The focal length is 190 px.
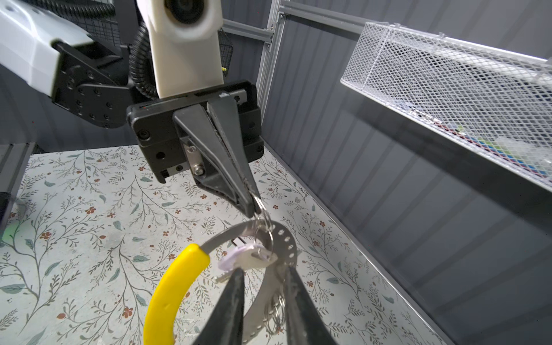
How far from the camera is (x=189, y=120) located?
12.9 centimetres

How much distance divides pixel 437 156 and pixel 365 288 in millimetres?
319

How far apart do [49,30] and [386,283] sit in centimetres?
70.3

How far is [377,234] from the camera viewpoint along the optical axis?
538mm

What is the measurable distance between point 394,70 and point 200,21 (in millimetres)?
366

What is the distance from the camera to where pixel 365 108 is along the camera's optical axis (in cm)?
51.2

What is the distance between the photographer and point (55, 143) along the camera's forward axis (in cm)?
58.6

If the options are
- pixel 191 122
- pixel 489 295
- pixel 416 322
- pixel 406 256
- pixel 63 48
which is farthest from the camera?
pixel 406 256

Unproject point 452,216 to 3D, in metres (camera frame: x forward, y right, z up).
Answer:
(0.398, 0.387, -0.094)

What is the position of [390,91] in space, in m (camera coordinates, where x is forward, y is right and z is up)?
(0.355, 0.229, 0.132)

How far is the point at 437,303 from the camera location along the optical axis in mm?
446

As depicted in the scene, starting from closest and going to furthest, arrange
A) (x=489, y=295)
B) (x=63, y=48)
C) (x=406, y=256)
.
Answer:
(x=63, y=48)
(x=489, y=295)
(x=406, y=256)

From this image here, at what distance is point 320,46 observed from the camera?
0.595 meters

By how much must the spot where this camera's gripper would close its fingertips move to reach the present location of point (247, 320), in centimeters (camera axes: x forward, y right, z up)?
(3.9, -1.1, -4.8)

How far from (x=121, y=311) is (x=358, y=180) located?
23.43 inches

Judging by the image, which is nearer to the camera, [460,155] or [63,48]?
[63,48]

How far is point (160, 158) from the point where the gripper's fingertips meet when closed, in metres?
0.118

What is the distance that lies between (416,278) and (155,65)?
2.123 ft

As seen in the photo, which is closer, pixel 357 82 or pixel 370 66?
pixel 370 66

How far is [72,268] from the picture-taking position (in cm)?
35.4

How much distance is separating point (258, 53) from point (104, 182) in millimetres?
655

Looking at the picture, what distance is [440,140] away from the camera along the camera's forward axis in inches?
15.63

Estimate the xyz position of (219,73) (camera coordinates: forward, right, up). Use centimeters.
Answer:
(15.9, -3.8, 7.3)

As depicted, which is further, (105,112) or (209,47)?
(105,112)

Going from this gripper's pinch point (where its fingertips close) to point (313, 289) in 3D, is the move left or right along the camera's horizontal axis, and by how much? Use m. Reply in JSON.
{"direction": "right", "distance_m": 0.107}

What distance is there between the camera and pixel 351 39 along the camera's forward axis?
1.683 ft

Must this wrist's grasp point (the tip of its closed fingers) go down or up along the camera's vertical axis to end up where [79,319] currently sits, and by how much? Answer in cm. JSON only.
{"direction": "down", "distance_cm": 17.4}
